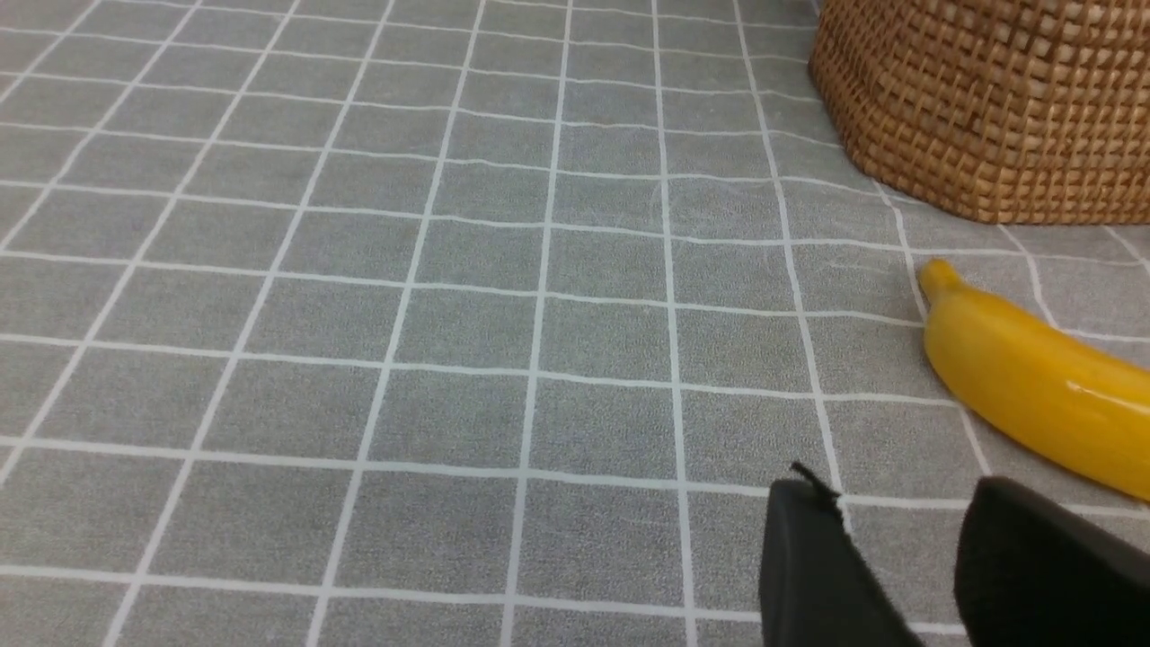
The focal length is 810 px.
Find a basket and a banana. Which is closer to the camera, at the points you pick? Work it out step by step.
Basket: pixel (984, 93), depth ≈ 30.8 cm
Banana: pixel (1060, 394), depth ≈ 23.8 cm
Depths: 23.8 < 30.8
Answer: banana
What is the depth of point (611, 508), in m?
0.229
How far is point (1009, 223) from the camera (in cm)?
34.1
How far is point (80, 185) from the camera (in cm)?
31.1
